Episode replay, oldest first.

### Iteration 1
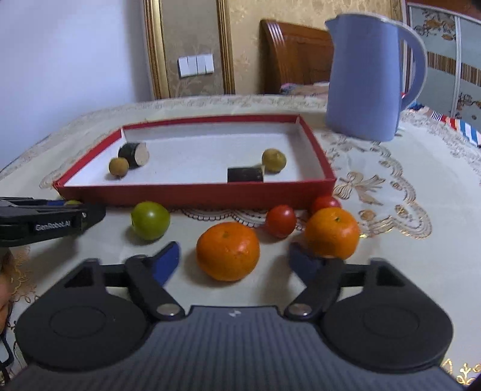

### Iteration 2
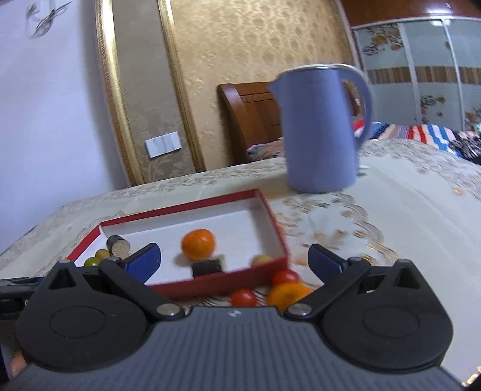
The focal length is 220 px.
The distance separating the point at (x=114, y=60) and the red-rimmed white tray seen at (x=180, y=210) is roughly 92.7 cm.
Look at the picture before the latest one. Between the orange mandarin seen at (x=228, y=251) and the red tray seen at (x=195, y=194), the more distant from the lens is the red tray.
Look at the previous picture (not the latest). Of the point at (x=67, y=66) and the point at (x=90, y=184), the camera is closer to the point at (x=90, y=184).
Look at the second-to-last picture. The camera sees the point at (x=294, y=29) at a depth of 107.7 cm.
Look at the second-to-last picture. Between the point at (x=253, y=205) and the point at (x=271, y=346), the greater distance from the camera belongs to the point at (x=253, y=205).
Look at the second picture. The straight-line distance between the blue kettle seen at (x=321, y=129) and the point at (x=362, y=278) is 34.1 cm.
